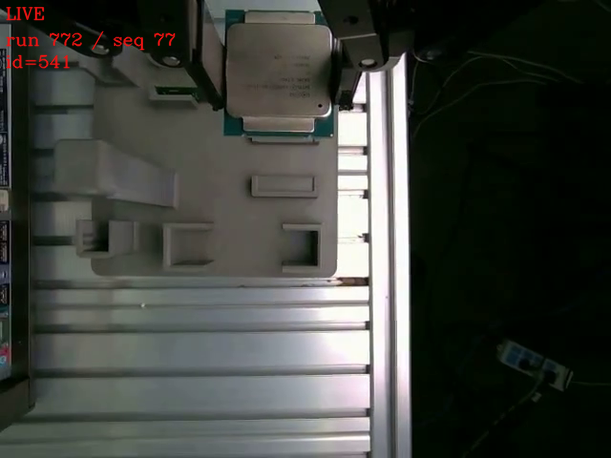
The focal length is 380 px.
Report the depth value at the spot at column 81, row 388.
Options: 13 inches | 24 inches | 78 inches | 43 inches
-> 13 inches
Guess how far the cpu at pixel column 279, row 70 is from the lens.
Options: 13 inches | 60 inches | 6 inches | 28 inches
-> 6 inches
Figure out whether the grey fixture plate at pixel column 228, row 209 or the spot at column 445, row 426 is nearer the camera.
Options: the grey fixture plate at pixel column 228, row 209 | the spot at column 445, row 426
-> the grey fixture plate at pixel column 228, row 209
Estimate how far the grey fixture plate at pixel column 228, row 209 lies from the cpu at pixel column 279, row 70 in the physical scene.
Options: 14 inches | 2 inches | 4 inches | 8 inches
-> 8 inches
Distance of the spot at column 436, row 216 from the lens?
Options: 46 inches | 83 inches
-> 46 inches
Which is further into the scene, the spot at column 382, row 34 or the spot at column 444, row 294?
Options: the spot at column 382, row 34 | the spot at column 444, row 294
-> the spot at column 444, row 294
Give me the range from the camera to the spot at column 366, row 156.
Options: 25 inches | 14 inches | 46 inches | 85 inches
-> 14 inches
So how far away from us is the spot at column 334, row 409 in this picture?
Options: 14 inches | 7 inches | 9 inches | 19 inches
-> 14 inches
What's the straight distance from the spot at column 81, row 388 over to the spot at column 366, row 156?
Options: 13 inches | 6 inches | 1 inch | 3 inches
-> 13 inches
